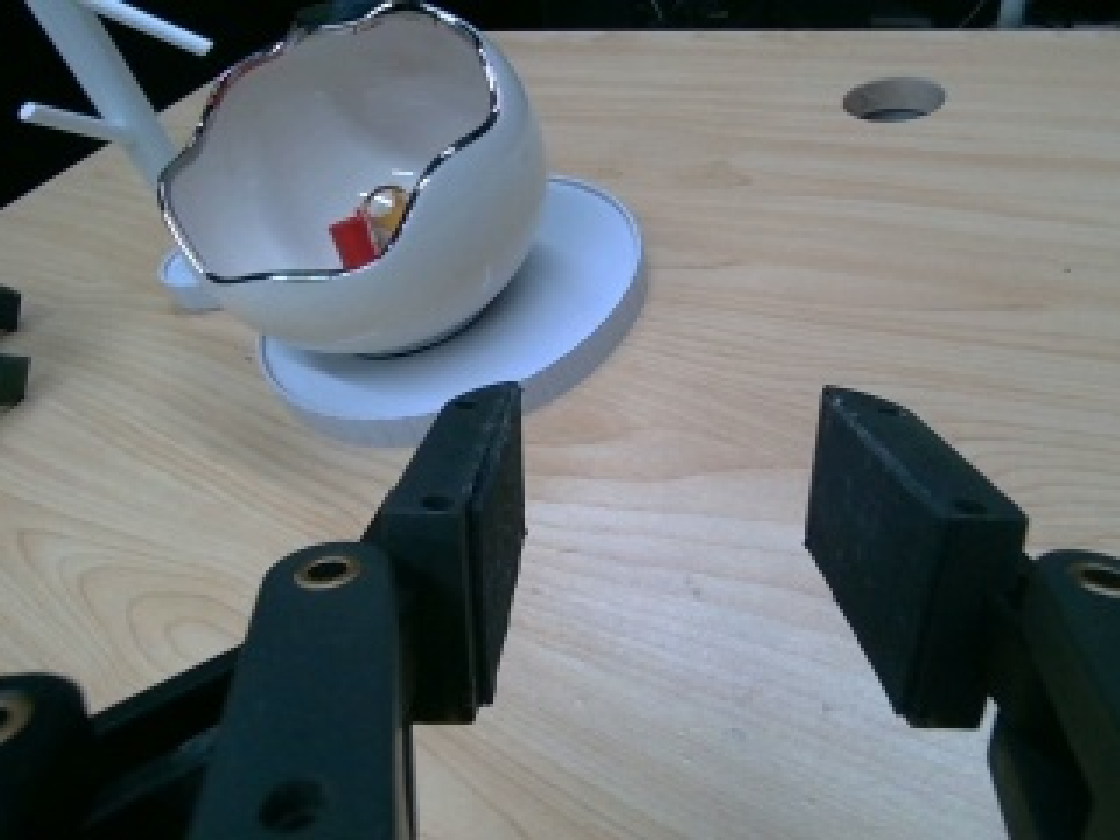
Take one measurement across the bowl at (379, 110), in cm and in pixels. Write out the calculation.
Physical size: about 12.2 cm
Edge pixels: (208, 285), (519, 89)
Size in the image = sqrt((519 - 208)^2 + (285 - 89)^2) = 368 px
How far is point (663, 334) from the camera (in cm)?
29.5
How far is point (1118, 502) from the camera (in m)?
0.210
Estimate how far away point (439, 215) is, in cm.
23.6
